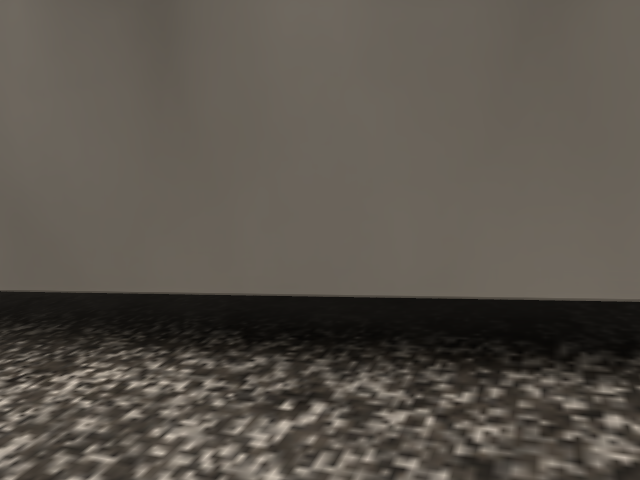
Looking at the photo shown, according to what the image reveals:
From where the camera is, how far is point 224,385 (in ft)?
0.963

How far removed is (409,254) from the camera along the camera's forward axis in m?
0.268

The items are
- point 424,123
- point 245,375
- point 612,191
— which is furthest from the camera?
point 245,375

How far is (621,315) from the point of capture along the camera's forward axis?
0.322 meters

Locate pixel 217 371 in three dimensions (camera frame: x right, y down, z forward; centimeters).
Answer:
(-5.8, 7.5, 31.2)

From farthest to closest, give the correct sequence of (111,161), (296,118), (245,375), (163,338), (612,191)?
(163,338) > (111,161) > (245,375) > (296,118) > (612,191)

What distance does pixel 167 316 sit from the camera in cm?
42.0

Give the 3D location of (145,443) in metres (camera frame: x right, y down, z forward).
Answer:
(-0.078, 0.091, 0.246)

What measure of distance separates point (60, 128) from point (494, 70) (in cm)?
25.2

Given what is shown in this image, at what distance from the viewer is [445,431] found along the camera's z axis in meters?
0.228

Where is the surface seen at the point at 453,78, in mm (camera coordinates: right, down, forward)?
(59, -71, 241)

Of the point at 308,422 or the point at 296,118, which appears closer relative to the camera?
the point at 308,422

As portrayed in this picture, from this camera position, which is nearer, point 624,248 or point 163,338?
point 624,248

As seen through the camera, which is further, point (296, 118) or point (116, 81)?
point (116, 81)

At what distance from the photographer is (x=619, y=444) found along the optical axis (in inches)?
8.12

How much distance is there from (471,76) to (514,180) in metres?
0.049

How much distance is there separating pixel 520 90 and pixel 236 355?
214 millimetres

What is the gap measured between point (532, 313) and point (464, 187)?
0.433ft

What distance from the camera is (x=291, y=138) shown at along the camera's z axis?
277 mm

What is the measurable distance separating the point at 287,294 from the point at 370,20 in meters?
0.145

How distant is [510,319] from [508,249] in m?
0.102

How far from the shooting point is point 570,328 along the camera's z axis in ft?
1.026

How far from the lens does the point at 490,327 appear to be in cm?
32.7
